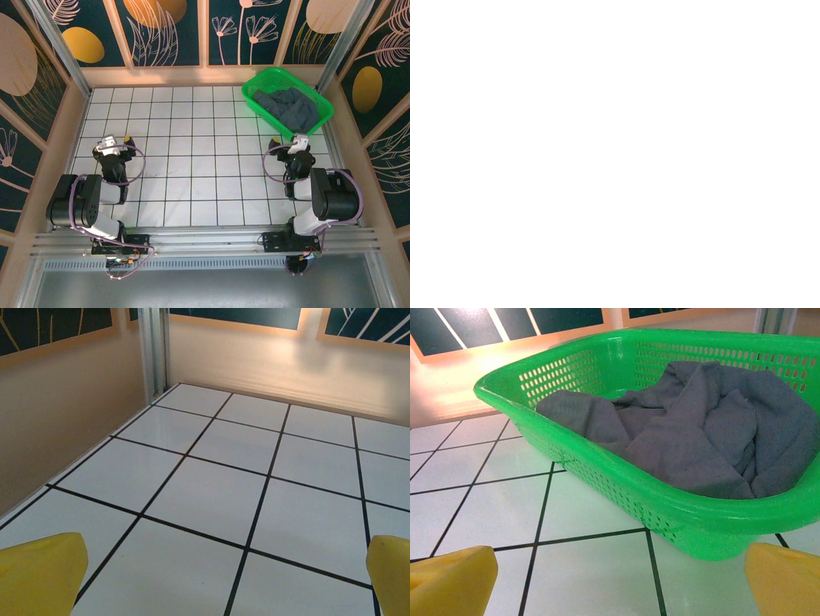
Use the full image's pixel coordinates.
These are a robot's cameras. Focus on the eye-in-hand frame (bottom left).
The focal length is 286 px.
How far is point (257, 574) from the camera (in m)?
0.216
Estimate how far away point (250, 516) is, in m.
0.263
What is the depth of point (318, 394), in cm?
46.5
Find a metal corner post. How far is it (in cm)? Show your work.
Location: (152, 335)
Edges: (140, 337), (169, 334)
Apparent size = sqrt((169 - 140)^2 + (337 - 334)^2) = 29 px
Real size ≈ 5.1 cm
Depth = focal length * real size / apparent size = 286 * 5.1 / 29 = 50.3 cm
